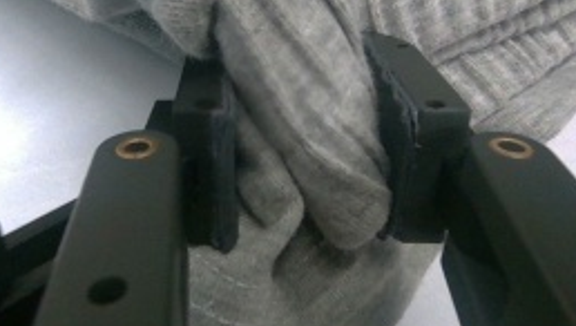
**Question:** Please report the distance between the lens and the cloth at x=300, y=146.
A) 17 cm
B) 11 cm
C) 7 cm
D) 27 cm
**Answer:** C

**Question:** Depth estimate for the surface at x=385, y=144, please.
A) 8 cm
B) 13 cm
**Answer:** A

**Question:** What is the true 3D distance from the surface at x=382, y=264 to the cloth at x=300, y=146? Round it.
**Answer:** 3 cm

**Question:** How far from the camera would you say the surface at x=349, y=70 is?
A) 8 cm
B) 15 cm
C) 4 cm
D) 2 cm
**Answer:** A

**Question:** How far does the camera sit from the surface at x=23, y=52?
A) 15 cm
B) 21 cm
C) 7 cm
D) 10 cm
**Answer:** D

**Question:** Please tell me whether the surface at x=273, y=309 or the surface at x=5, y=289 is farther from the camera.
A) the surface at x=5, y=289
B) the surface at x=273, y=309
**Answer:** B

**Question:** i need the depth for the surface at x=347, y=282
A) 4 cm
B) 9 cm
**Answer:** B

**Question:** What's the z-distance of the surface at x=382, y=264 from the camera?
A) 56 cm
B) 30 cm
C) 9 cm
D) 16 cm
**Answer:** C

